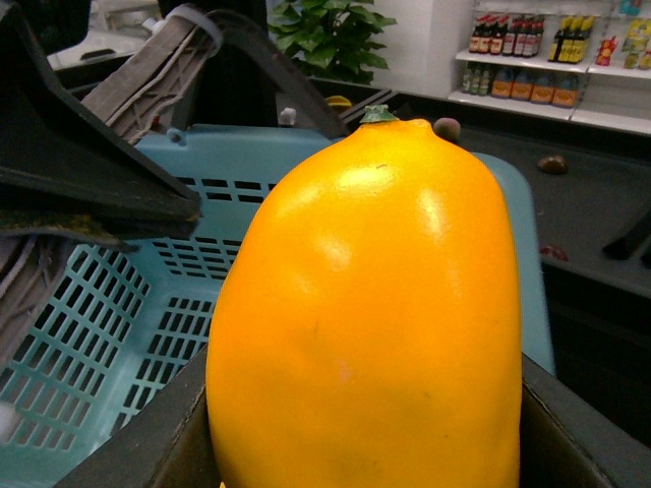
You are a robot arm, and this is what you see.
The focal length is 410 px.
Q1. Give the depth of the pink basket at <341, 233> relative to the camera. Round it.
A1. Not in the image.

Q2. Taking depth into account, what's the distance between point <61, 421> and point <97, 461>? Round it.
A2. 38 centimetres.

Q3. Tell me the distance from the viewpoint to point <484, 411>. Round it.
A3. 6 centimetres.

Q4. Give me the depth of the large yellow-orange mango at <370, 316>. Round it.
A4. 6 centimetres.

